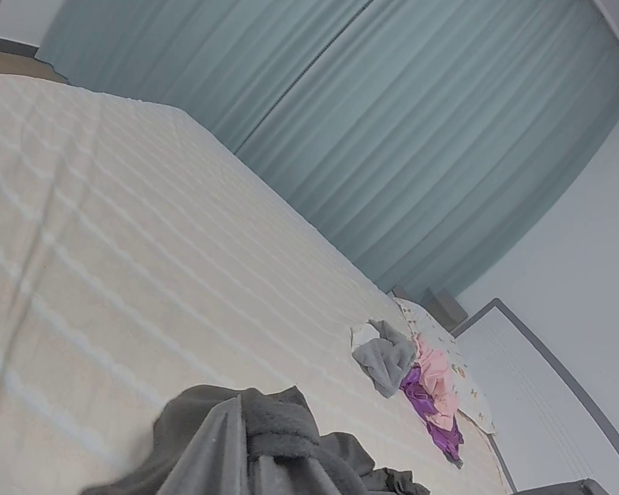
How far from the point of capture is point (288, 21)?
1465 mm

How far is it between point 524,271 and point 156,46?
2551 mm

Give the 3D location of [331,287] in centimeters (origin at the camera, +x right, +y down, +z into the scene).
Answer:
(7.2, 12.8, 99.2)

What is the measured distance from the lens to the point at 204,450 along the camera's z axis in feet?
0.207

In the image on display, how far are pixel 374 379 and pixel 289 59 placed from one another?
1595 millimetres

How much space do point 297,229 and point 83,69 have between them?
5.792ft

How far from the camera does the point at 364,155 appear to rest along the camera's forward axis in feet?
5.679

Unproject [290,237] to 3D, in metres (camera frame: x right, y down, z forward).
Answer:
(-0.064, -0.035, 1.060)

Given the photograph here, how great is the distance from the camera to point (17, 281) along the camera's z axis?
212 millimetres

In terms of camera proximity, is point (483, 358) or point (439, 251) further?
point (439, 251)

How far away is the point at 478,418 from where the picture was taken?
44.80 inches

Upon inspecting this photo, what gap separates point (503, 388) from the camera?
1.286m

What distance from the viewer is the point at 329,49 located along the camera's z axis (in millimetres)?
1524

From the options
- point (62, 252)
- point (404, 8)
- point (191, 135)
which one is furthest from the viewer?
point (404, 8)

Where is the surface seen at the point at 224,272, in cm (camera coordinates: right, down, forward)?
(-15.3, 4.6, 54.4)

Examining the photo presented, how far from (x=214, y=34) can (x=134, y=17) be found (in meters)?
0.549

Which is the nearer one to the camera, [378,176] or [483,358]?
[483,358]

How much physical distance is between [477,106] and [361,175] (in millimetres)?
811

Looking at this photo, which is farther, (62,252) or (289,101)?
(289,101)

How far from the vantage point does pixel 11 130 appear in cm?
32.1

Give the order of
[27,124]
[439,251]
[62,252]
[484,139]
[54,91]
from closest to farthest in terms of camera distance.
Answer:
1. [62,252]
2. [27,124]
3. [54,91]
4. [484,139]
5. [439,251]

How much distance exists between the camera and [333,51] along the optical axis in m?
1.530

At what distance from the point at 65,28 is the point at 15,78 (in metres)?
1.742
